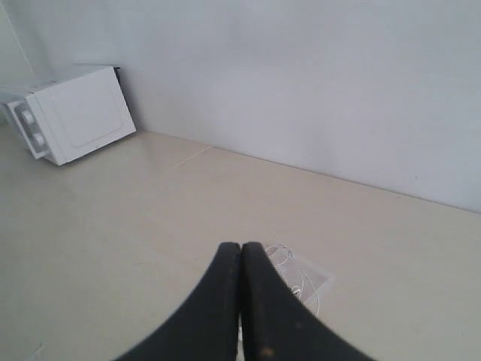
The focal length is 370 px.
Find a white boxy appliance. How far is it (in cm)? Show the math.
Pixel: (71, 113)
Endpoints: (55, 79), (80, 157)
Span in pixels = sqrt((80 - 55)**2 + (157 - 79)**2) = 82 px
Physical span ~ 26.1 cm
Depth = focal length * physical span / span in pixels = 370 * 26.1 / 82 = 117.8 cm
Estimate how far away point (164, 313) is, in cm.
59.7
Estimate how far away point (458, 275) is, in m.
0.559
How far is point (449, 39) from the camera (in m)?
0.569
